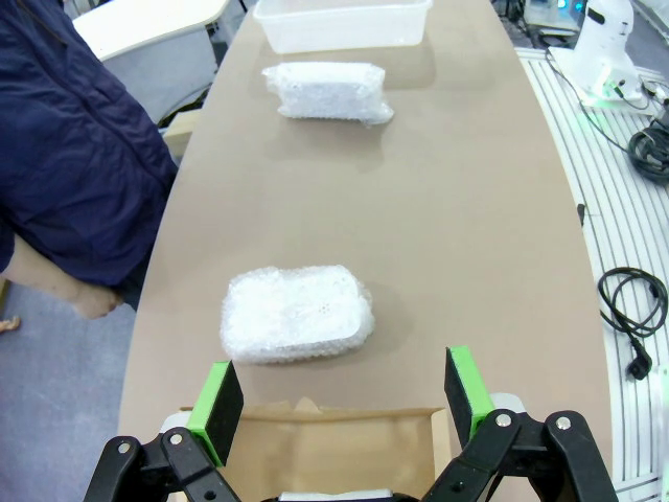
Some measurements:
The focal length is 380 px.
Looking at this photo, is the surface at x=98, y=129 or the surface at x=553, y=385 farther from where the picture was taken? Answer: surface at x=98, y=129
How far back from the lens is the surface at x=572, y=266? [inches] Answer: 16.4
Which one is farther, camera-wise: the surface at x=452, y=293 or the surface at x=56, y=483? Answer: surface at x=56, y=483
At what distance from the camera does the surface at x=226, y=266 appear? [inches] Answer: 18.9
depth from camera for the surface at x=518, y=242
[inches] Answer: 17.4
